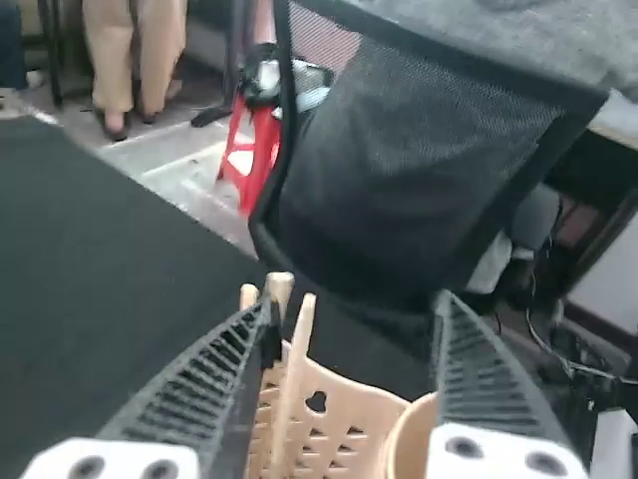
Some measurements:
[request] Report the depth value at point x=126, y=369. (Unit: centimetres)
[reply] 34.1 cm.
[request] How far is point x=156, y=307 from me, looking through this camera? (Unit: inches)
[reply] 15.3 in.
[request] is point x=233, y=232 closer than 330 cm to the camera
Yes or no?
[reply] Yes.
